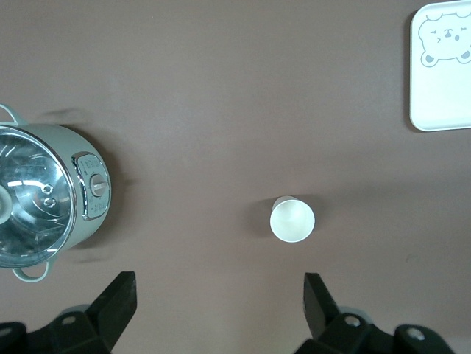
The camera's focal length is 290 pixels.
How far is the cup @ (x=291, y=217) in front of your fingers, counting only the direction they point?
32.7 centimeters
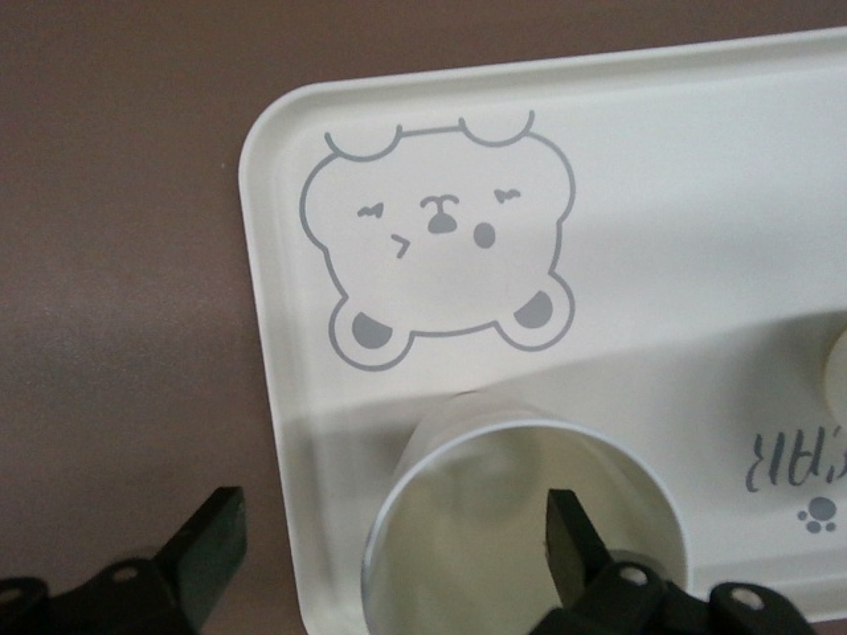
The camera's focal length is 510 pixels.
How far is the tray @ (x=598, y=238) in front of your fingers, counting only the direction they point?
4.0 centimeters
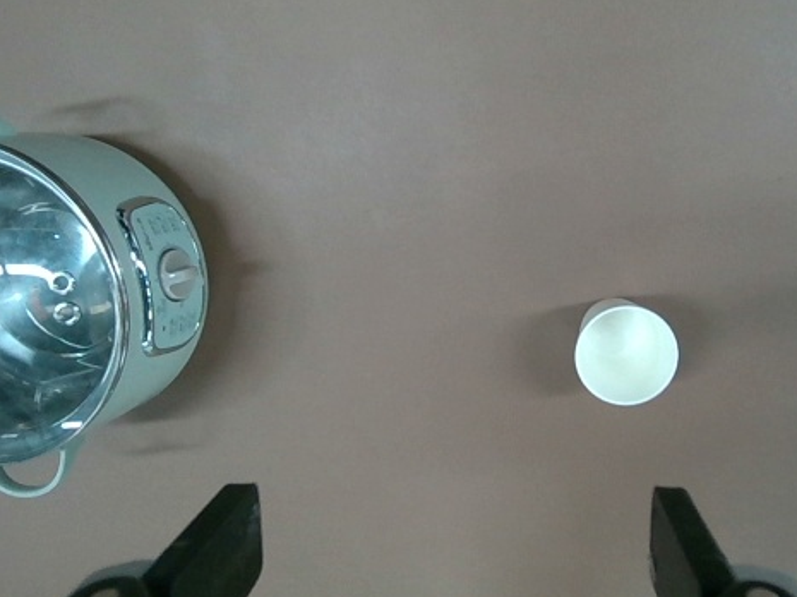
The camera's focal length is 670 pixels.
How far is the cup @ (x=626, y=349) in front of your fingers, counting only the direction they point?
33.3 centimeters
